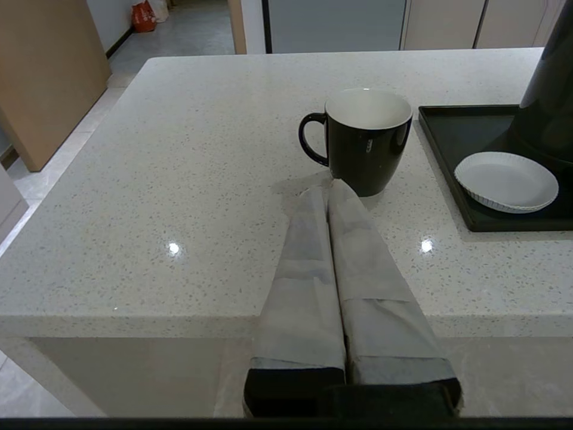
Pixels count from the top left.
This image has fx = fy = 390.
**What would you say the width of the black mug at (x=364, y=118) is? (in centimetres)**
9.8 cm

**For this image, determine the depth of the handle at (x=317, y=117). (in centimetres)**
42.5 cm

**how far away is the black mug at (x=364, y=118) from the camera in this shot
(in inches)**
17.8 in

